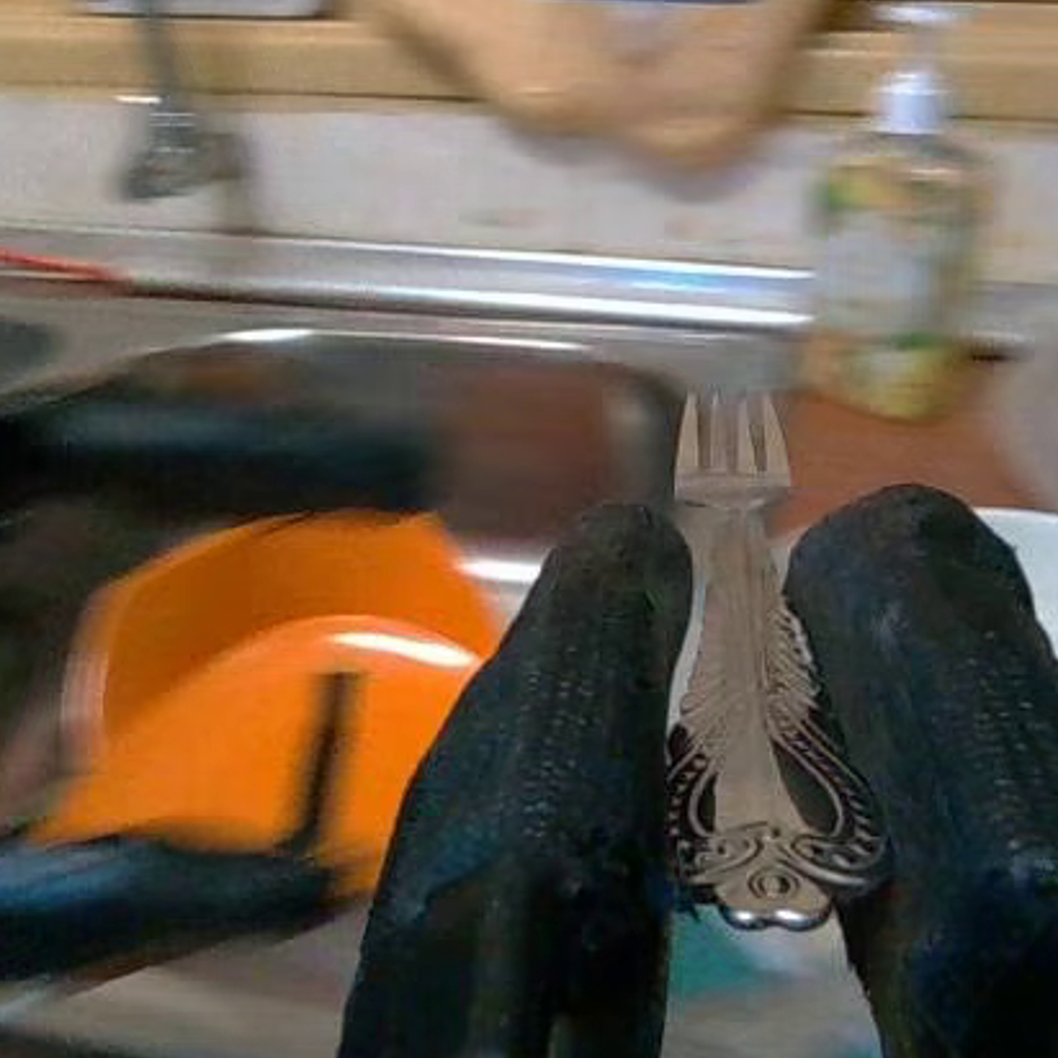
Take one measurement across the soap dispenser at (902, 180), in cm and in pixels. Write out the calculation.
True size ≈ 18.4 cm
Endpoints: (869, 411), (928, 6)
Size in pixels = √((928 - 869)² + (411 - 6)²) = 409 px
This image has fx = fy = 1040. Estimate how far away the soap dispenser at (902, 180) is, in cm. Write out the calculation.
Distance from the camera = focal length × true size / size in pixels = 1040 × 18.4 / 409 = 46.8 cm
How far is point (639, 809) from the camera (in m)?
0.063
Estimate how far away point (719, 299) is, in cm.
61.5
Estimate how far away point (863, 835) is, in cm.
7.2
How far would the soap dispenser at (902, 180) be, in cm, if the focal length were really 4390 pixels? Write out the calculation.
Distance from the camera = focal length × true size / size in pixels = 4390 × 18.4 / 409 = 197.5 cm
